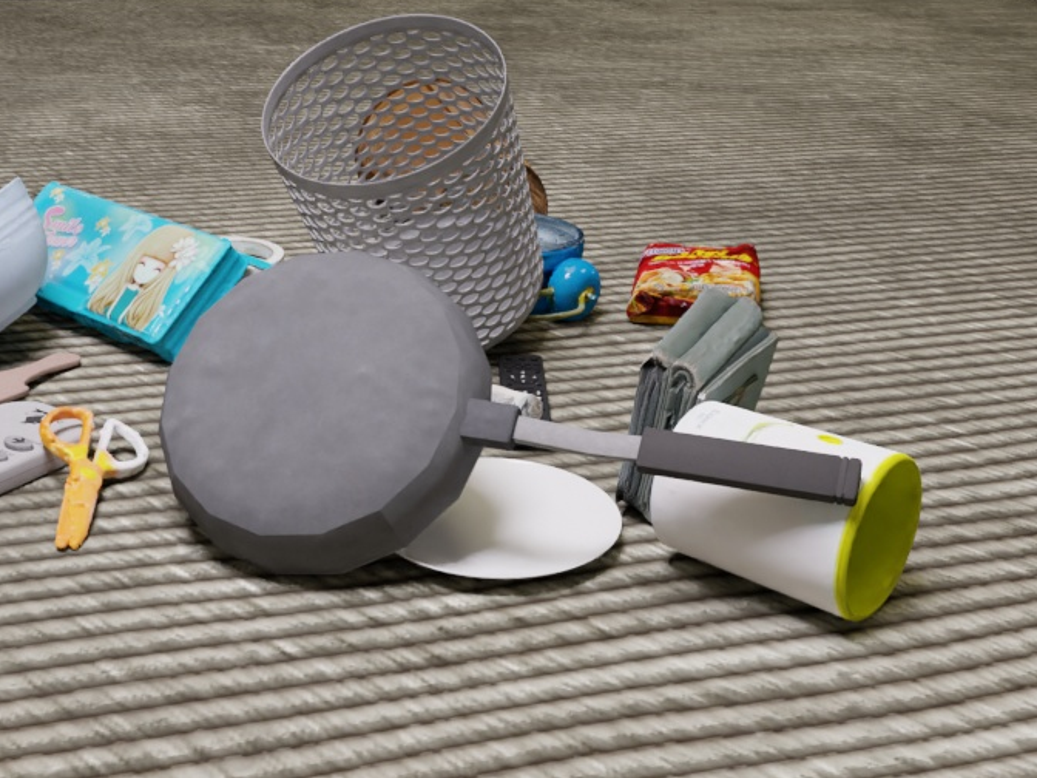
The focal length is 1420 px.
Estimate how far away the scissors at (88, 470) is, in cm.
77.6
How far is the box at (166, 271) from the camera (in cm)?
105.4
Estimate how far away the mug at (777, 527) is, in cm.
69.7
